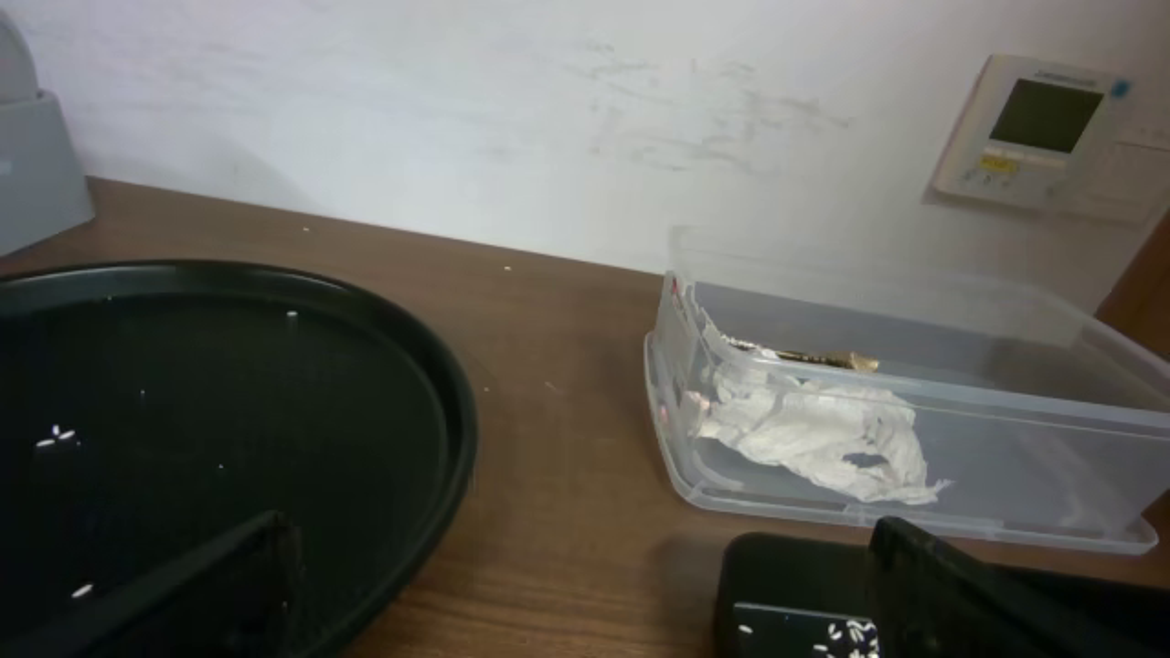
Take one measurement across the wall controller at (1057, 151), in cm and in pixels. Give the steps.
True size: about 12.5 cm
Edge pixels: (1047, 208), (1073, 68)
Size in the image = sqrt((1073 - 1047)^2 + (208 - 68)^2) = 142 px
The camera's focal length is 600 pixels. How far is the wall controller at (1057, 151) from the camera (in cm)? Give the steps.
Distance from the camera = focal length * true size / size in the image = 600 * 12.5 / 142 = 52.8 cm
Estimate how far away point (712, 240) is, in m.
0.44
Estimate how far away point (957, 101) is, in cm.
53.1
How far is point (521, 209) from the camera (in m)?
0.60
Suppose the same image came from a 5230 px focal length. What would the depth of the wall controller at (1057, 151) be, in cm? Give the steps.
Distance from the camera = focal length * true size / size in the image = 5230 * 12.5 / 142 = 460.4 cm
